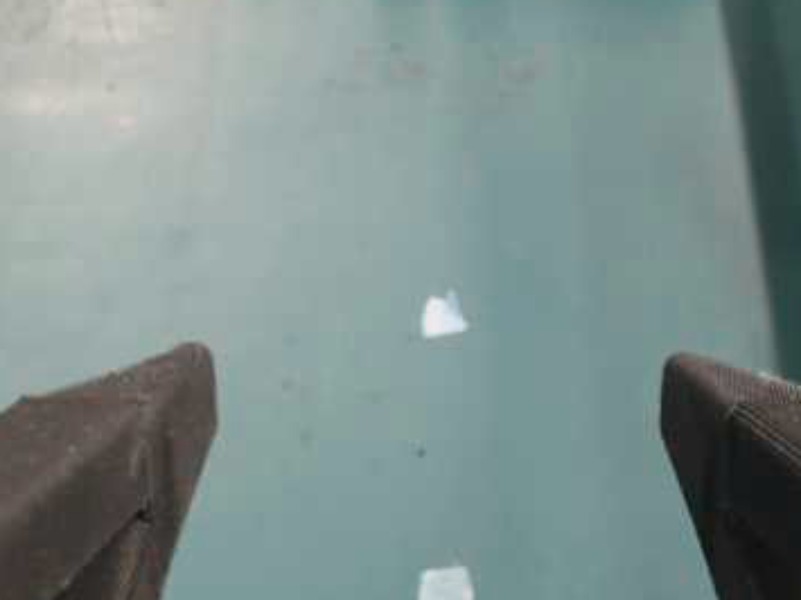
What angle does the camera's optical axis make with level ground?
51 deg
